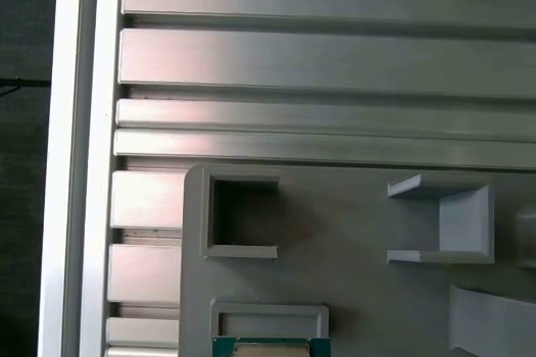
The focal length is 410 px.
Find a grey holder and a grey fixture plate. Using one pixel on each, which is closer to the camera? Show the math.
Grey holder: pixel (465, 198), depth ≈ 18.9 cm
Grey fixture plate: pixel (333, 220), depth ≈ 21.3 cm
Depths: 18.9 < 21.3
Answer: grey holder
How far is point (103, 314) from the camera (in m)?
0.219
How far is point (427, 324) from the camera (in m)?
0.211
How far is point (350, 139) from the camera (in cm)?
22.1
